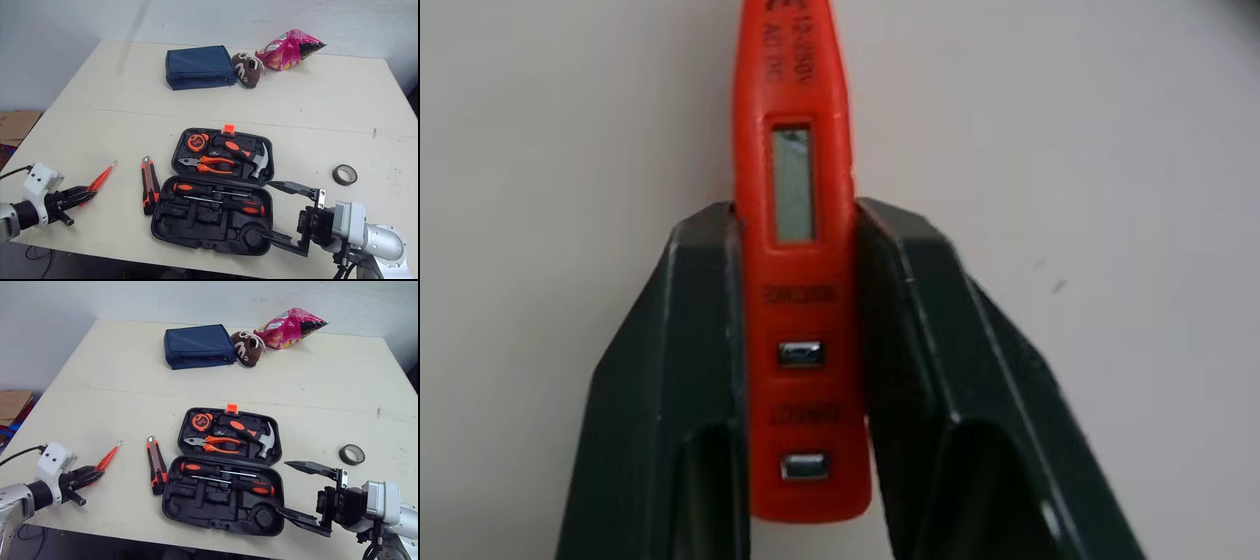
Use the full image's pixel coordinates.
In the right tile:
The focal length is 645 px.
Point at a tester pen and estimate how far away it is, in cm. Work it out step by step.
Location: (795, 79)
Endpoints: (735, 181), (853, 175)
Size in the image = √((853 - 735)² + (181 - 175)²) = 118 px
Actual size ≈ 1.6 cm
Distance from the camera = focal length × actual size / size in the image = 645 × 1.6 / 118 = 8.7 cm
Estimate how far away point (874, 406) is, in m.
0.075
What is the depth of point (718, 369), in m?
0.061
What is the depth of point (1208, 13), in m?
0.132
